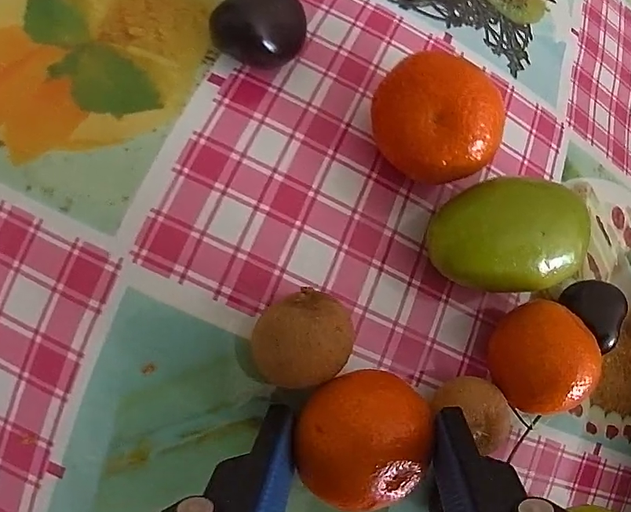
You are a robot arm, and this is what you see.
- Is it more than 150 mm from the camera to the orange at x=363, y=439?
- No.
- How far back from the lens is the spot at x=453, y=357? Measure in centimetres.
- The spot at x=453, y=357 sits about 15.1 cm away.
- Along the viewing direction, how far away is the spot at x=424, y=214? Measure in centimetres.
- 15.7 cm, roughly.
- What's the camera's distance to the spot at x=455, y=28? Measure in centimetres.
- 17.6 cm, roughly.
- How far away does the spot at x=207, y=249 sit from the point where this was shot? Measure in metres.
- Its depth is about 0.135 m.
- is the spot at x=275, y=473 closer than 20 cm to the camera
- Yes.
